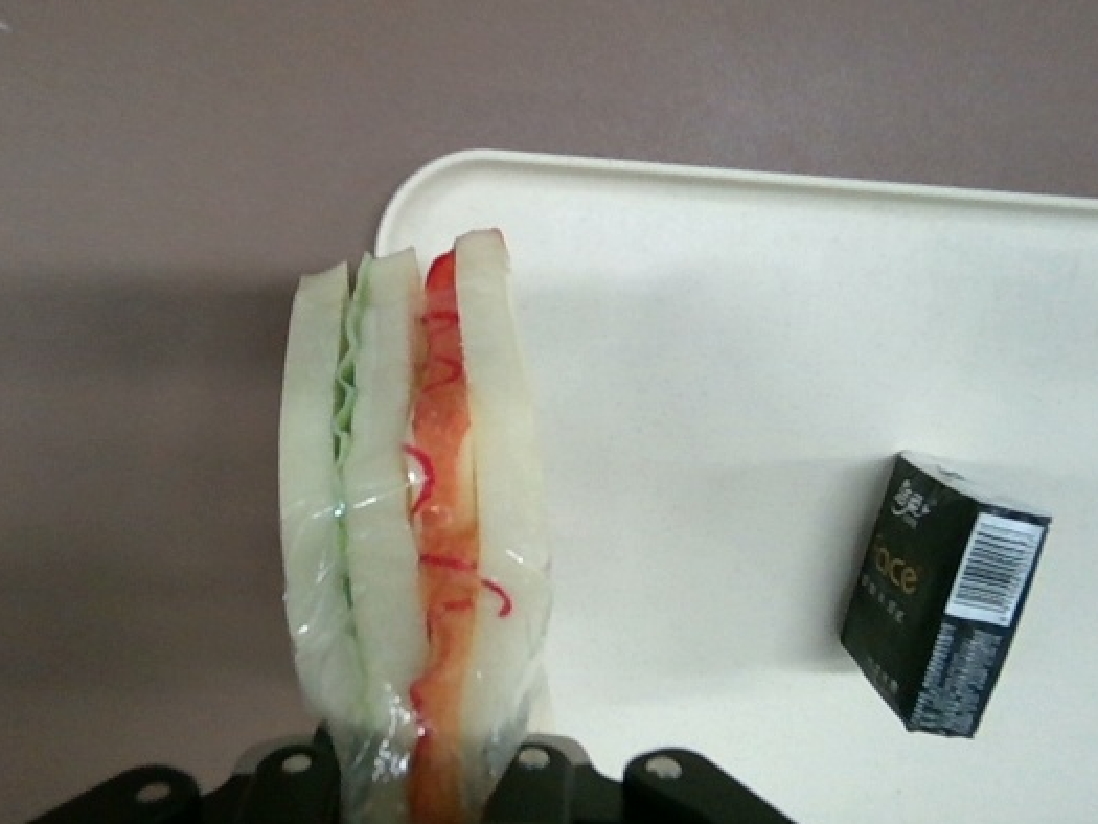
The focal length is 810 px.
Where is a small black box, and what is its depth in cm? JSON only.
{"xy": [952, 555], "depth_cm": 23.8}
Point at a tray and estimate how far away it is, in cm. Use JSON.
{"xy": [743, 337], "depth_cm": 27.5}
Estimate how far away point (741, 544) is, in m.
0.288
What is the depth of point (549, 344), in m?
0.272
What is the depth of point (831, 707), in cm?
30.0
